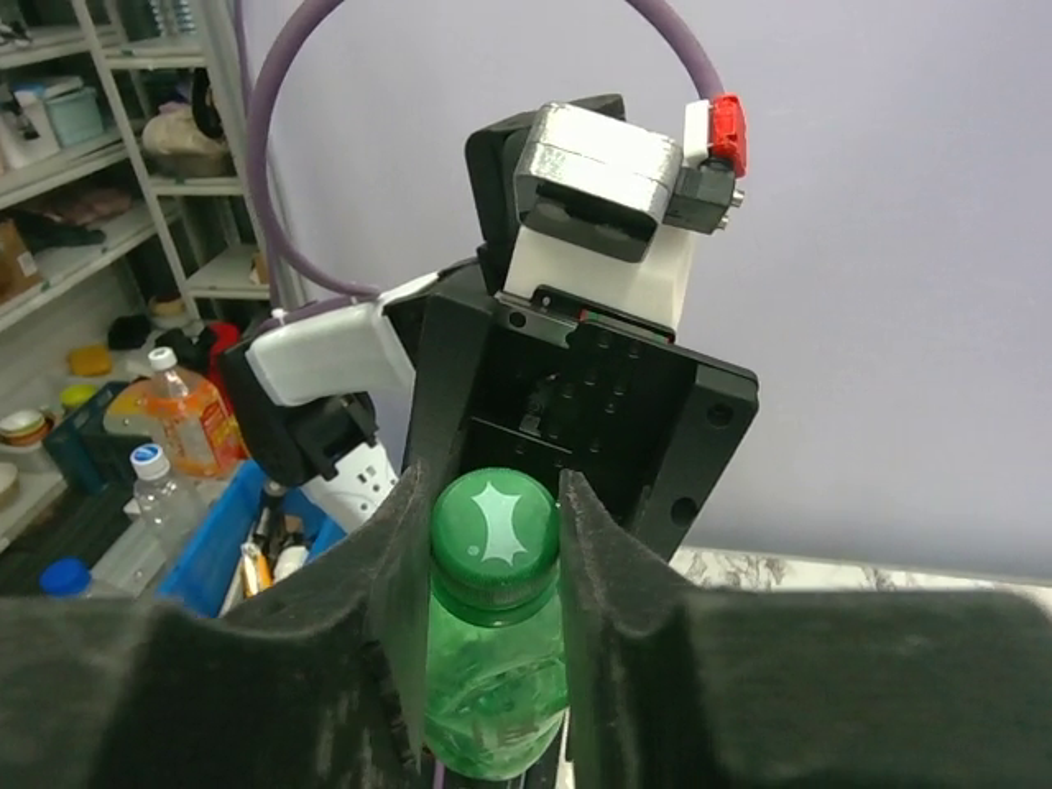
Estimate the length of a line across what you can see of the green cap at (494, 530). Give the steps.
Actual size ≈ 3.5 cm
Opposite edges: (494, 469), (494, 625)
Apparent size = 625 - 469 = 156 px
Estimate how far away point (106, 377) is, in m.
2.147
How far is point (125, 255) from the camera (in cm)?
228.0
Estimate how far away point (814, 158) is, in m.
0.559
